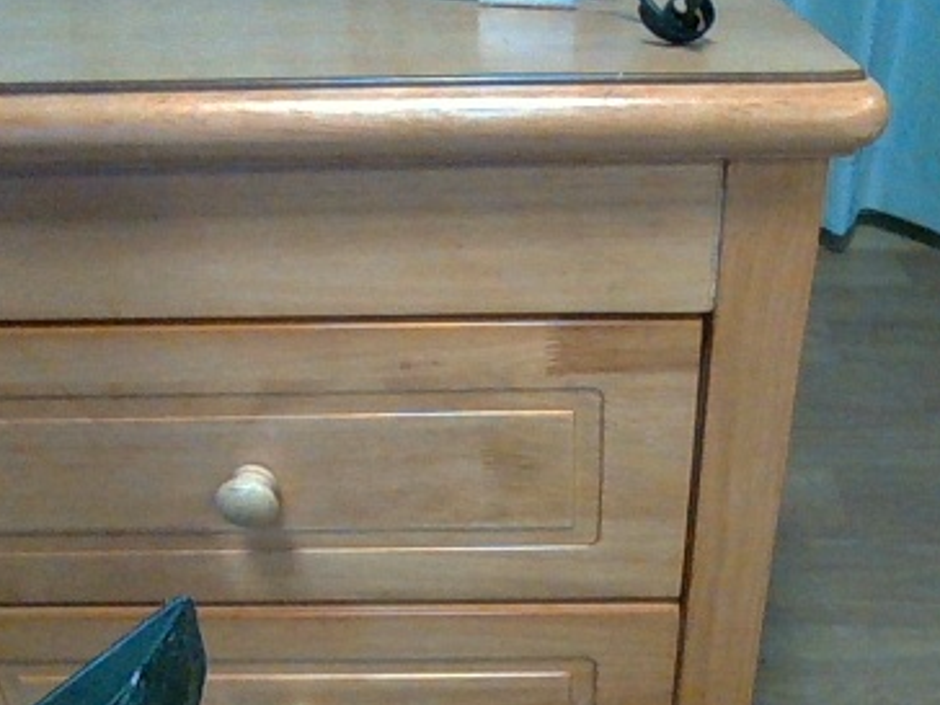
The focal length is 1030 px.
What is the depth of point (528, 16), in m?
0.44
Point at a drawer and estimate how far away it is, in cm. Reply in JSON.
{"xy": [432, 460], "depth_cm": 43.6}
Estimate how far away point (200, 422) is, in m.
0.42
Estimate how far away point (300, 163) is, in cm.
36.2
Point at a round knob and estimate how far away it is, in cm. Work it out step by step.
Pixel: (249, 499)
Edge pixels: (215, 495), (280, 495)
Apparent span = 280 - 215 = 65 px
Physical span: about 2.6 cm
Depth = focal length * physical span / apparent span = 1030 * 2.6 / 65 = 41.2 cm
